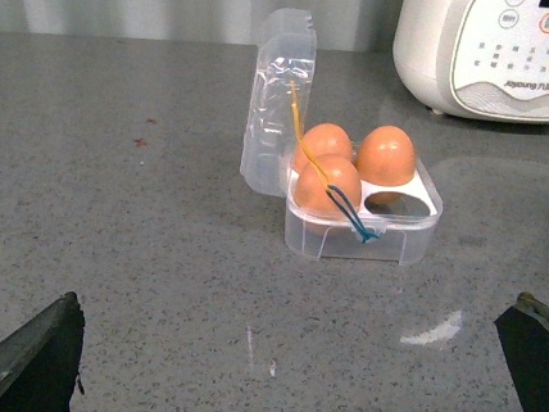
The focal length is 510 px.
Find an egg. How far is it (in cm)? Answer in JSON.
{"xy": [388, 158], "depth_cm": 34.3}
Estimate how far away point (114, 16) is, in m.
0.736
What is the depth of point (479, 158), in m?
0.470
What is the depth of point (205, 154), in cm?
44.7
